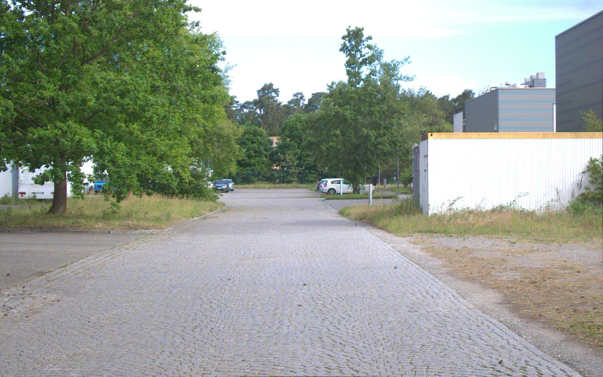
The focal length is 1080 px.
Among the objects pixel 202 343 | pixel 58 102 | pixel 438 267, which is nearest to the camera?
pixel 202 343

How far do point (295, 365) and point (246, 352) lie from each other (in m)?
0.93

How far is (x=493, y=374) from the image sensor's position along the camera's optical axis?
8.22m

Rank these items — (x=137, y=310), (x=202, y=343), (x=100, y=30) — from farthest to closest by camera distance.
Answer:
(x=100, y=30)
(x=137, y=310)
(x=202, y=343)

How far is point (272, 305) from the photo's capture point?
1280cm

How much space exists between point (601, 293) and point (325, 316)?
4336 millimetres

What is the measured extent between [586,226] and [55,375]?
22698 millimetres

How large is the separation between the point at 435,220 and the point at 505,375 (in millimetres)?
22110

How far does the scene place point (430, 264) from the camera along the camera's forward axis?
18.5 metres

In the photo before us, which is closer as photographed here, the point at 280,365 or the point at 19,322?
the point at 280,365

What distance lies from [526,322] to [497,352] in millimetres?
2077

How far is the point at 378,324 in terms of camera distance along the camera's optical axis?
11057 millimetres

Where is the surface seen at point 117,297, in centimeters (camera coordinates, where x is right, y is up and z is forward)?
(-235, -145, 1391)

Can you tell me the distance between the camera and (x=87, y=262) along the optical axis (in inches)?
766

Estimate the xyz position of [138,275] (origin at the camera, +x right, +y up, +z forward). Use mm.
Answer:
(-2517, -1414, 16888)

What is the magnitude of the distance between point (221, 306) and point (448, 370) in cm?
480

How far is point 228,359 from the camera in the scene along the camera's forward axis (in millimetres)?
8948

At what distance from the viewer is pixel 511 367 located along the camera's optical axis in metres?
8.52

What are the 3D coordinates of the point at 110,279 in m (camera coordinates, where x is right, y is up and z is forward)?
(-2.86, -1.42, 16.29)

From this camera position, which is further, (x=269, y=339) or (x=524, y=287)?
(x=524, y=287)

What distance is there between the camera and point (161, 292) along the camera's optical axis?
47.1ft

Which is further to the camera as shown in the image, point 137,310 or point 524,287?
point 524,287

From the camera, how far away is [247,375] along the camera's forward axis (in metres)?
8.39
